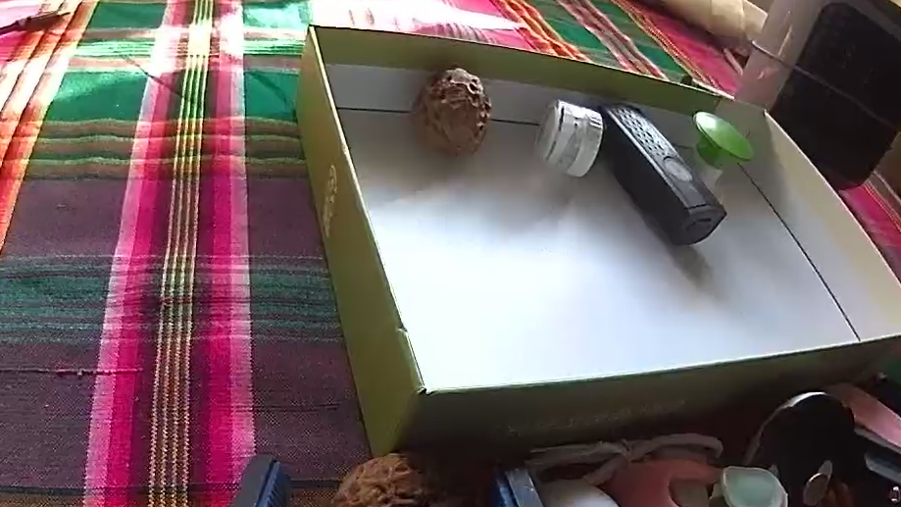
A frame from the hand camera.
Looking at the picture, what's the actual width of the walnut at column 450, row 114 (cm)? around 2.6 centimetres
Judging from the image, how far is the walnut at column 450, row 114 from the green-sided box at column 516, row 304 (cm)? around 7.0 centimetres
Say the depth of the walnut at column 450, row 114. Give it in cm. around 19.5 centimetres
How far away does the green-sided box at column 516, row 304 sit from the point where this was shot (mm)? around 175 millimetres
